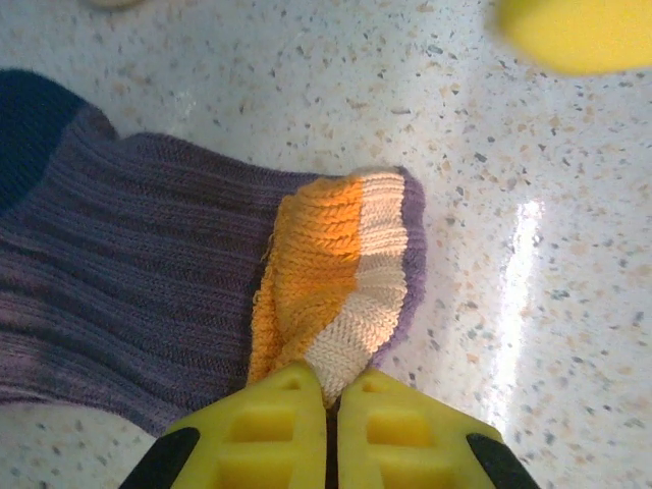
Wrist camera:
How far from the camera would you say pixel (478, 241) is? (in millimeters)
about 123mm
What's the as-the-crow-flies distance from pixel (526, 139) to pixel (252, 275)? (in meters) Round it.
about 0.10m
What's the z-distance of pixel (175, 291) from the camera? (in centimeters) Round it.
about 11cm
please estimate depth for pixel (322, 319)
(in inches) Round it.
about 3in
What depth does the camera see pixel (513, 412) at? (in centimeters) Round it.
about 11cm
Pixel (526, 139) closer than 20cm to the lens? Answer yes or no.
yes
